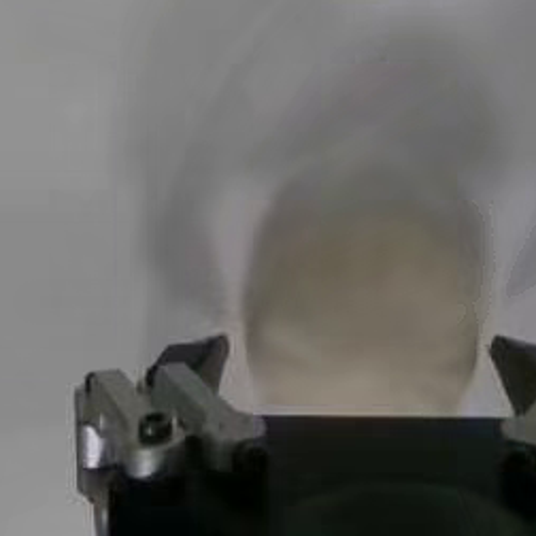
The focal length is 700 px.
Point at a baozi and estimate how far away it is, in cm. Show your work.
Location: (360, 300)
Endpoints: (243, 287), (490, 291)
Size in pixels = sqrt((490 - 243)**2 + (291 - 287)**2) = 247 px
True size ~ 8.9 cm
Depth = focal length * true size / size in pixels = 700 * 8.9 / 247 = 25.2 cm
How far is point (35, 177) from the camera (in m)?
0.25
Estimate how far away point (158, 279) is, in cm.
23.4
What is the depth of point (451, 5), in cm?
24.1
